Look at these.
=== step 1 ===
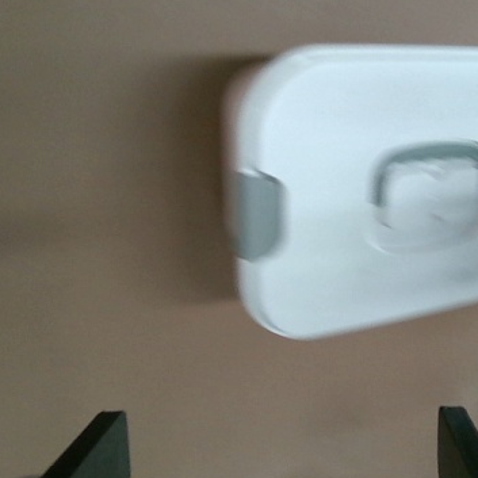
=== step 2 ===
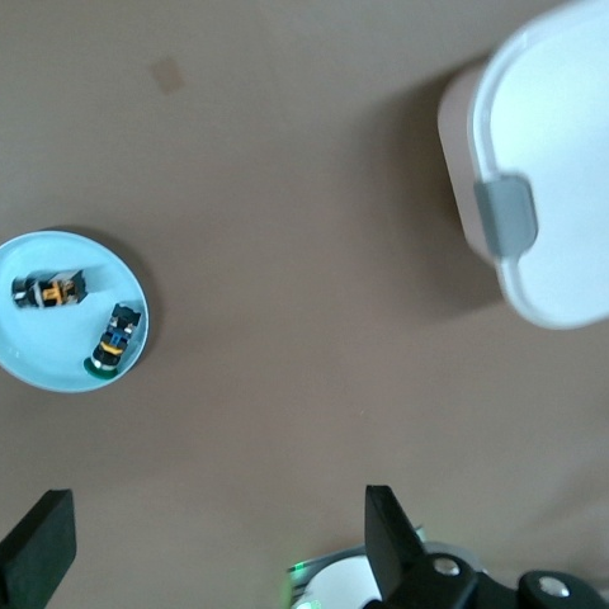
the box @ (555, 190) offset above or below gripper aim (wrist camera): Up: 13.3 cm
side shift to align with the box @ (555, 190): Right: 23.4 cm
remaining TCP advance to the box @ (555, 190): 21.1 cm
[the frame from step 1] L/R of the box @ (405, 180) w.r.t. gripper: Right
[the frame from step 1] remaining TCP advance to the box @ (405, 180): 27.7 cm
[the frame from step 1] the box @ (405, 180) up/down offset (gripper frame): Up: 7.0 cm
